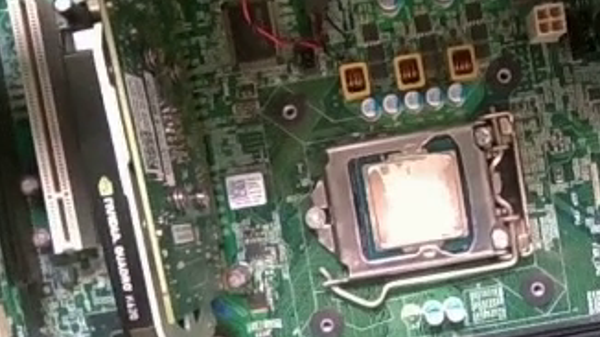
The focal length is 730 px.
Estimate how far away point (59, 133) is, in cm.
24.2
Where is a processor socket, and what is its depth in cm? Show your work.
Pixel: (427, 201)
Opposite edges: (316, 233), (523, 190)
Span in pixels = sqrt((523 - 316)^2 + (233 - 190)^2) = 211 px
Actual span ≈ 7.4 cm
Depth = focal length * actual span / span in pixels = 730 * 7.4 / 211 = 25.6 cm
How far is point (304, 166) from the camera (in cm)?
25.4
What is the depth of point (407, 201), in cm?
25.1
